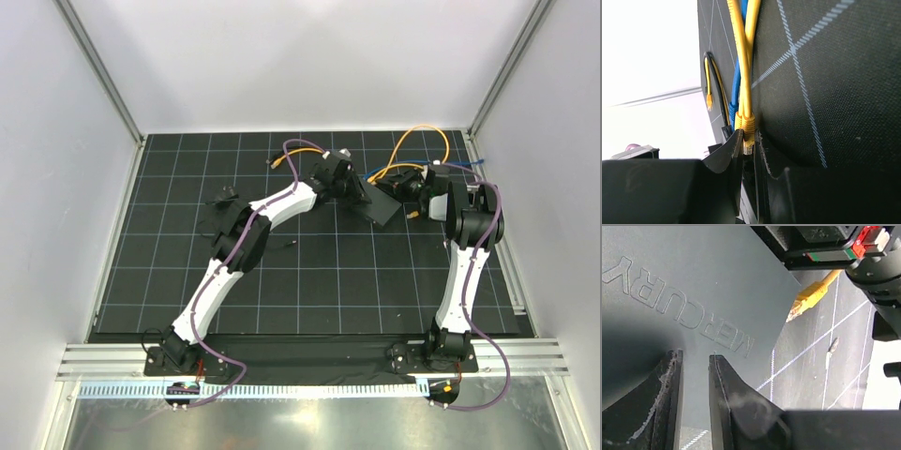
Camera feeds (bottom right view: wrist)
0.15 m: is the flat matte-black rectangular box at (619, 260) farther than that from the camera? True or false?

False

What is the depth value of the loose yellow connector at (809, 292)?

0.261 m

depth of the spot at pixel (697, 397)

0.171 m

delta depth the spot at pixel (694, 328) vs the spot at pixel (648, 251)?

0.033 m

In this picture, how far from the camera is the spot at pixel (835, 248)?

0.164 m

I need to know which of the spot at pixel (787, 298) and the spot at pixel (624, 294) is farther from the camera.

The spot at pixel (787, 298)

